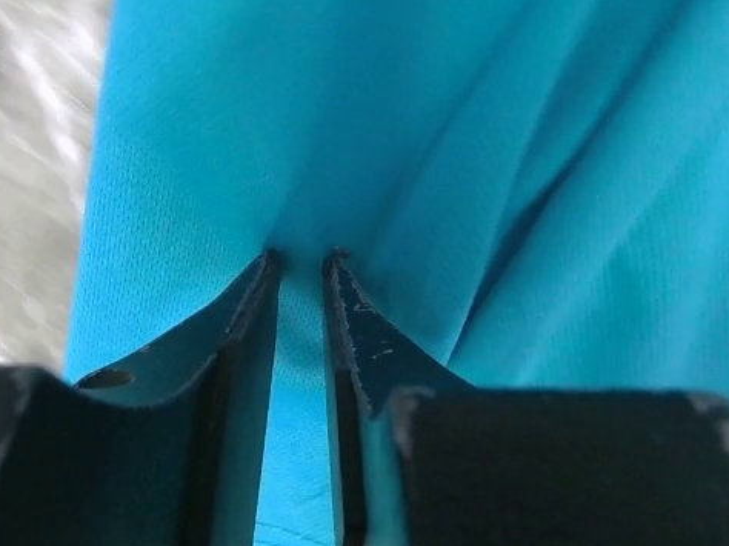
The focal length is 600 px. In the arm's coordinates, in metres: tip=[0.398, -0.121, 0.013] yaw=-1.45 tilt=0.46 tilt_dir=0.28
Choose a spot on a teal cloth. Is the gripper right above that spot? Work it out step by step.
Teal cloth: at (495, 60)
Going straight down, the gripper lands at: (300, 269)
Error right in the picture ≈ 0.041 m
Error up in the picture ≈ 0.053 m
Picture right, in the arm's axes = (cos(yaw), sin(yaw)) = (cos(-1.45), sin(-1.45)) = (0.121, -0.993)
Picture up, in the arm's axes = (-sin(yaw), cos(yaw)) = (0.993, 0.121)
Move = error right · picture right + error up · picture up = 0.041 · (0.121, -0.993) + 0.053 · (0.993, 0.121) = (0.058, -0.034) m
Goal = tip + move = (0.398, -0.121) + (0.058, -0.034) = (0.456, -0.155) m
Distance to move = √(0.058² + (-0.034)²) = 0.067 m
Lined up (within 0.02 m)? 0.067 ≥ 0.02, so no
